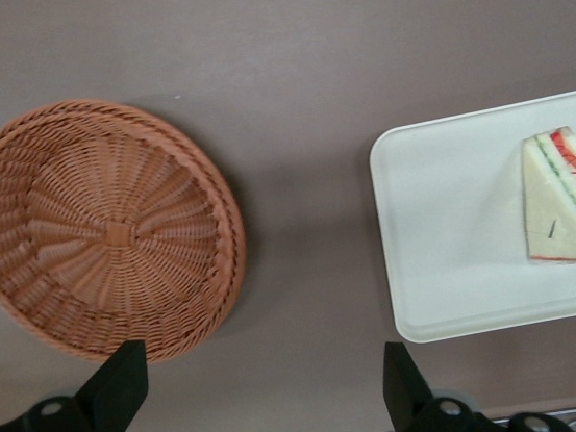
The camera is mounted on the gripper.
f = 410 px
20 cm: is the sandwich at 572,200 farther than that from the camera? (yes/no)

yes

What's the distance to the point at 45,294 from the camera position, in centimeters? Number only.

47.4

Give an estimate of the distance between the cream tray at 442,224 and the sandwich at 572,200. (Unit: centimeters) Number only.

12.7

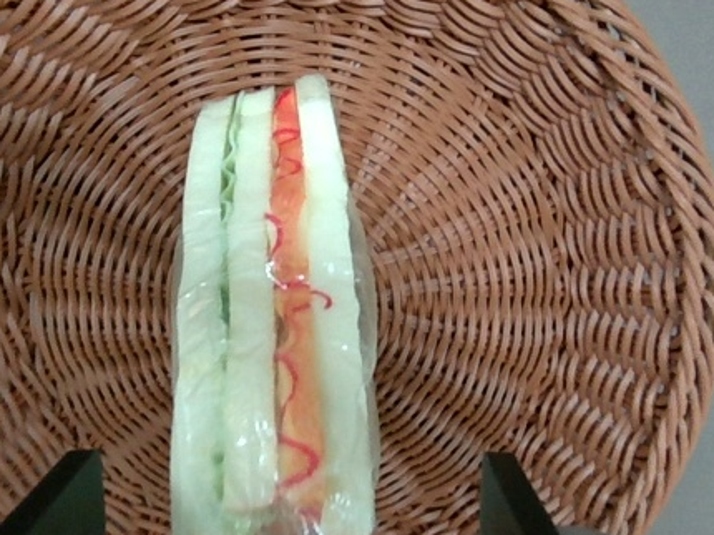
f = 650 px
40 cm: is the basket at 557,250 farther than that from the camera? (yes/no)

no

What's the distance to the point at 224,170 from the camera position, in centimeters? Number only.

19.8

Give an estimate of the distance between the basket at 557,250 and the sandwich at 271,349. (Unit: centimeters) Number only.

13.9

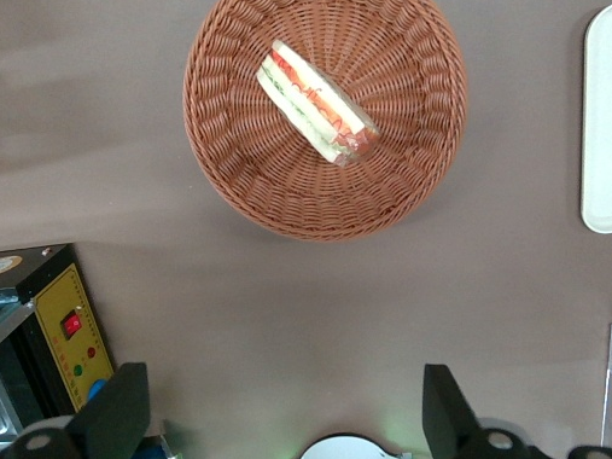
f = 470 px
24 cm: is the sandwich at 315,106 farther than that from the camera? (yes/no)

yes

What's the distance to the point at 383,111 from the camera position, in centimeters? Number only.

51.7

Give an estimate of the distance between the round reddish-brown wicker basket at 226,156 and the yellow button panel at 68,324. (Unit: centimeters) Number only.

28.2

